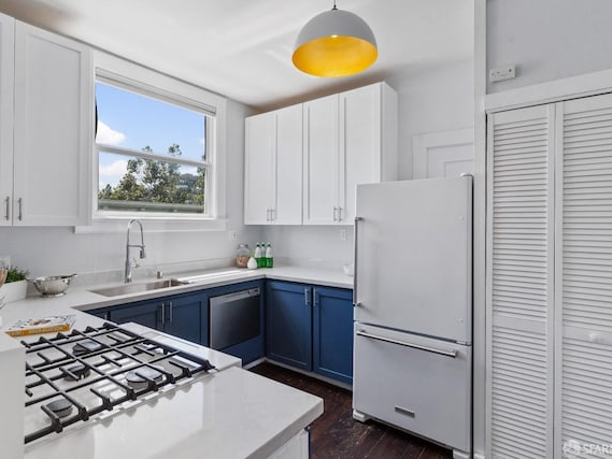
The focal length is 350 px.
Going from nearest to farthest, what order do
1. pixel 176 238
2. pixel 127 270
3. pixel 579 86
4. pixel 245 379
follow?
1. pixel 245 379
2. pixel 579 86
3. pixel 127 270
4. pixel 176 238

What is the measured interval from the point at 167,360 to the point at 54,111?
1851 mm

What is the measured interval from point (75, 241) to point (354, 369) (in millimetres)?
2219

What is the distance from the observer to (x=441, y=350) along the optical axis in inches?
80.0

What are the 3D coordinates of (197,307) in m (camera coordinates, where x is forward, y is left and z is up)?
(2.58, 0.83, -0.59)

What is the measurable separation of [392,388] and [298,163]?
208 centimetres

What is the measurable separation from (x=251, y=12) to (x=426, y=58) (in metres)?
1.44

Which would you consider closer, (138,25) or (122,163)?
(138,25)

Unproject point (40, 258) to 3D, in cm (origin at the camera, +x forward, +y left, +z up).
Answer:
(229, 183, -20)

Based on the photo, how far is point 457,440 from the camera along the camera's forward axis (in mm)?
2002

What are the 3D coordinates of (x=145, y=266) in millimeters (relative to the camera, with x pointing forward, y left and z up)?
(2895, 1375, -313)

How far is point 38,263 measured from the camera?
2281 mm

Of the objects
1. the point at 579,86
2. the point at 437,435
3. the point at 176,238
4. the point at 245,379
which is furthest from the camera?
the point at 176,238

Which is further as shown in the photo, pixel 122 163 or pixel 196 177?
pixel 196 177

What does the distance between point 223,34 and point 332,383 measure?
278cm

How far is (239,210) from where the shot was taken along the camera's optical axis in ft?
12.3

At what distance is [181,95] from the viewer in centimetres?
311

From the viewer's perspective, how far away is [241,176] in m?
3.77

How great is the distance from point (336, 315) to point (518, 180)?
1.55 metres

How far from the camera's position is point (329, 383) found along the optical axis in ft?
9.38

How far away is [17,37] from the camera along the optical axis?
187cm

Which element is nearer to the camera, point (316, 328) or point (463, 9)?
point (463, 9)

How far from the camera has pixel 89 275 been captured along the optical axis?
8.33 feet
